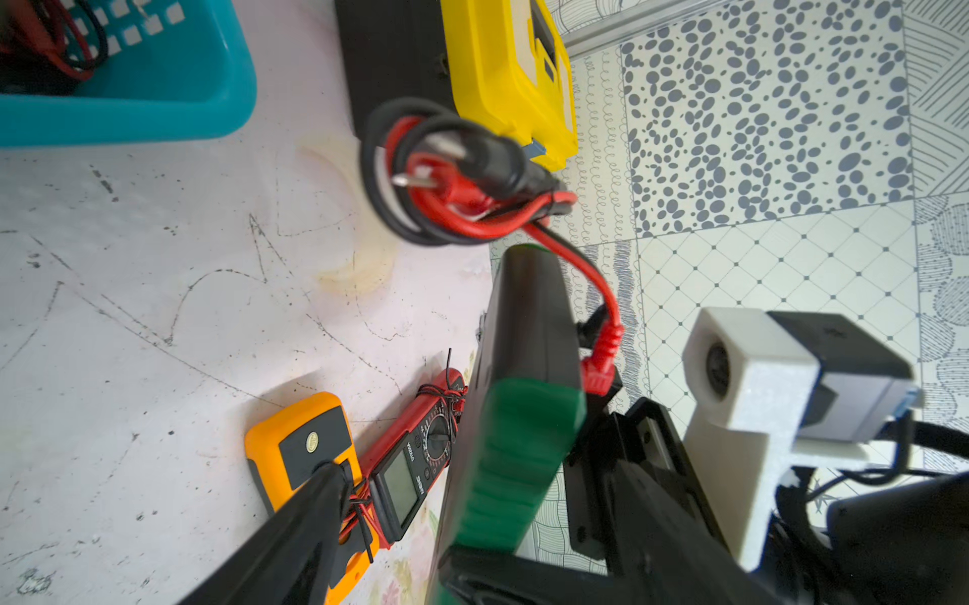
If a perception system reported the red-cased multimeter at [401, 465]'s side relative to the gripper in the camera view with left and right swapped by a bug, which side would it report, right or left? right
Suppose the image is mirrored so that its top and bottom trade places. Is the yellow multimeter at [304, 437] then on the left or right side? left
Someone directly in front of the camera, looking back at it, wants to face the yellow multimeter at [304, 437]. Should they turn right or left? right
